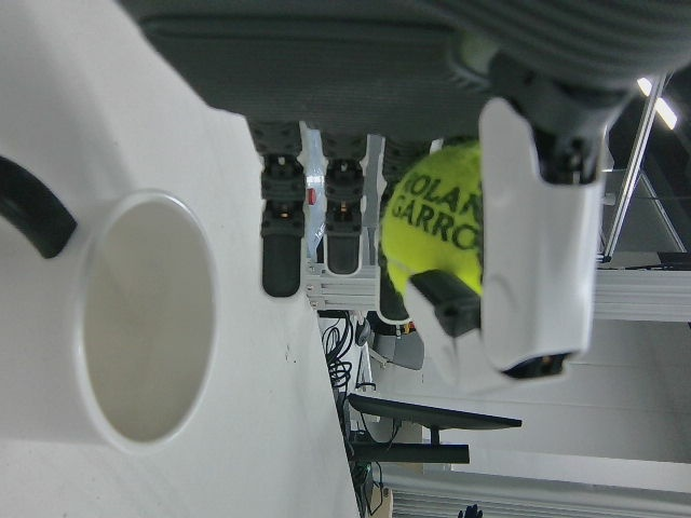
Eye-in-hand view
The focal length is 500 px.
Q: From the camera, how far is the ball near [437, 231] in metres?
A: 0.121 meters
Q: Depth difference? the spot at pixel [110, 463] vs. the cup near [146, 318]. Report lengths in metres.
A: 0.061 meters
Q: which is deeper the spot at pixel [551, 135] or the spot at pixel [104, 395]
A: The spot at pixel [104, 395]
Q: From where the camera is, is the spot at pixel [530, 164] the more distant one compared to the spot at pixel [613, 295]? Reply YES or NO.
A: NO
Q: How far from the camera would you say the spot at pixel [590, 150] is in metres?
A: 0.073 meters
